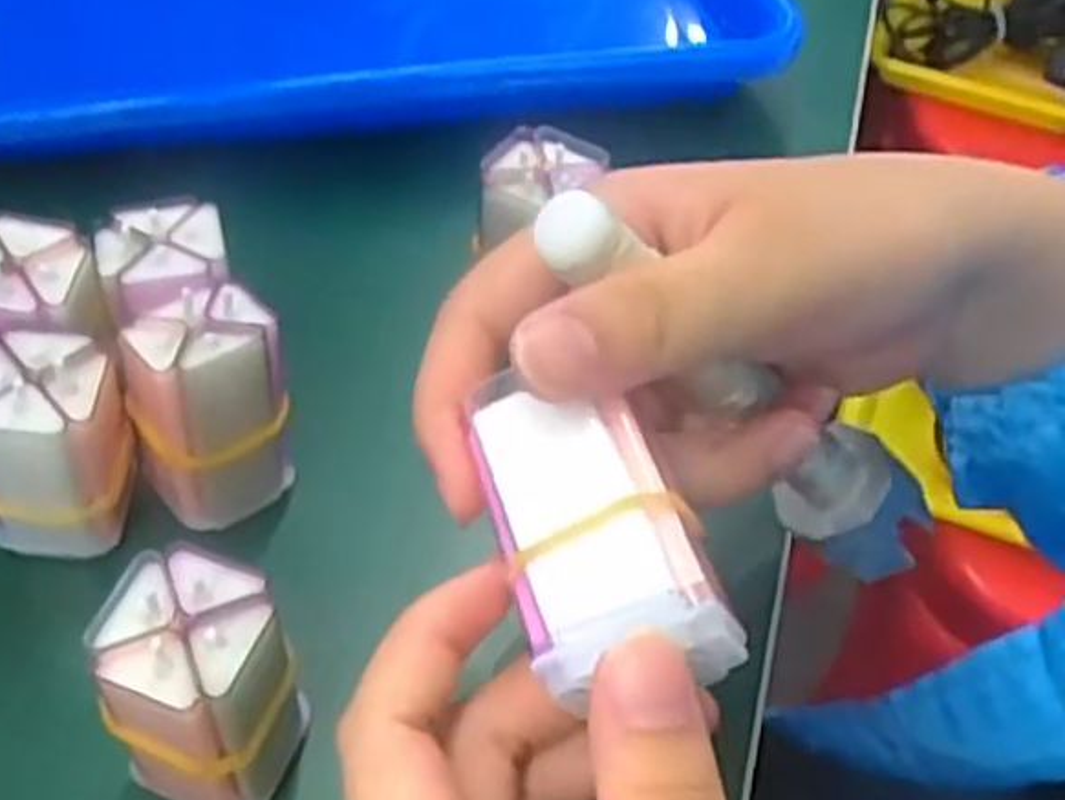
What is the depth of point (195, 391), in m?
0.293
